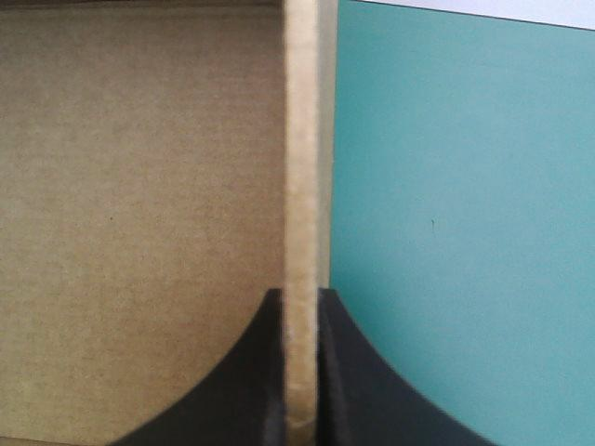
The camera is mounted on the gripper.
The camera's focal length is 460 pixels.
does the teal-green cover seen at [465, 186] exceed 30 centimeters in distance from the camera yep
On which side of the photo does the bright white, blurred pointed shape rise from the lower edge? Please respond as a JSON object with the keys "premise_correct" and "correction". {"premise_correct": false, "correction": "The blurred pointed shape at the lower edge is dark, nearly black, rather than bright white, and it rises around the middle."}
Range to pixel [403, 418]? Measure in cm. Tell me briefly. In camera coordinates, pixel [403, 418] has a depth of 6.6 centimeters.
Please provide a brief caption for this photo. Close-up of brown and teal surfaces
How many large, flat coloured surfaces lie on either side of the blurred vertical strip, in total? There are two large, flat coloured surfaces.
